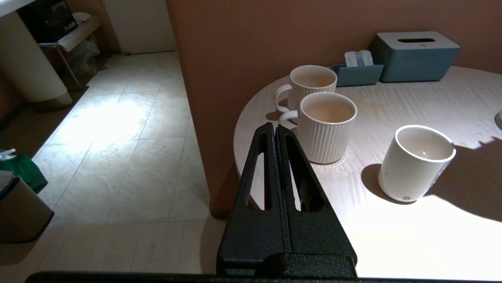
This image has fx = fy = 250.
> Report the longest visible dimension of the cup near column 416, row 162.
~5 in
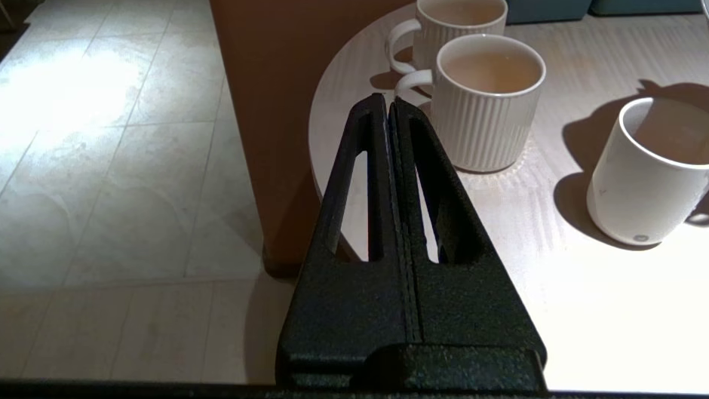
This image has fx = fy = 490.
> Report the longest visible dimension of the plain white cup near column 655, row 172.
~5 in
